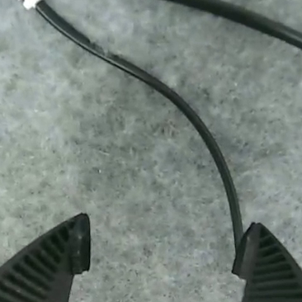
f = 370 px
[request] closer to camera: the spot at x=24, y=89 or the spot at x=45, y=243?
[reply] Of the spot at x=24, y=89 and the spot at x=45, y=243, the camera is closer to the spot at x=45, y=243.
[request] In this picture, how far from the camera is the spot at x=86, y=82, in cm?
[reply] The spot at x=86, y=82 sits 13.2 cm from the camera.
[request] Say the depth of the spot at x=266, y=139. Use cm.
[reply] From where the picture was taken, the spot at x=266, y=139 is about 14.2 cm away.
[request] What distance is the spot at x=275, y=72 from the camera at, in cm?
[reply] Looking through the camera, the spot at x=275, y=72 is about 13.9 cm away.
